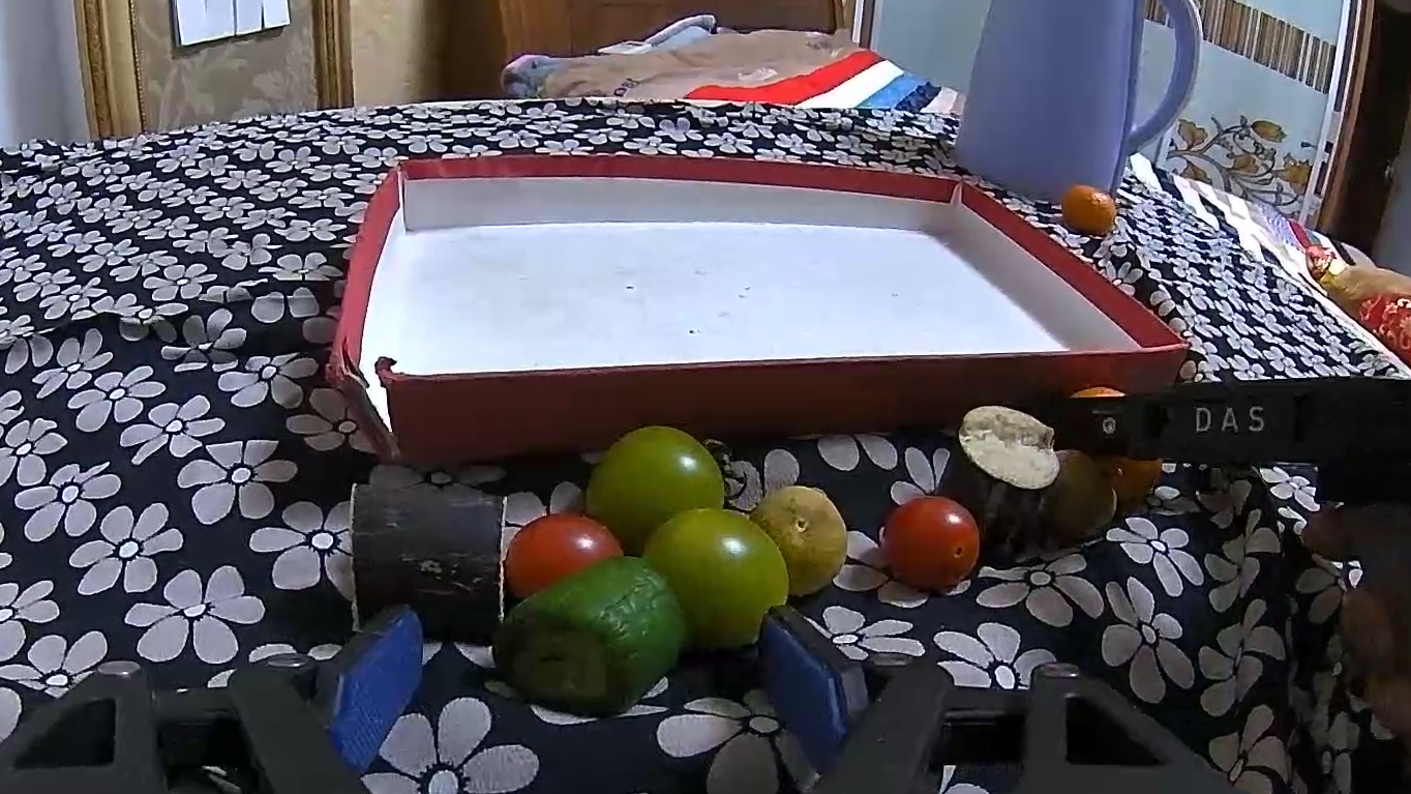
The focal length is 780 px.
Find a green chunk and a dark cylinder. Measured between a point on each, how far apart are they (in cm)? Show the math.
Green chunk: at (588, 646), depth ≈ 14.3 cm
Dark cylinder: at (425, 559), depth ≈ 16.1 cm
Offset across the image ≈ 3.7 cm
Depth offset = 16.1 - 14.3 = 1.8 cm
Total distance = sqrt(offset across the image^2 + depth offset^2) = sqrt(3.7^2 + 1.8^2) = 4.1 cm
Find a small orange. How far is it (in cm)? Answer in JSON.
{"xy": [1088, 209], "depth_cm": 46.3}
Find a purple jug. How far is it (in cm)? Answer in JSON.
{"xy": [1069, 77], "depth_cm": 48.7}
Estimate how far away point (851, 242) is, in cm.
37.9
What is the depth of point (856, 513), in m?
0.21
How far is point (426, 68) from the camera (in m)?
1.19
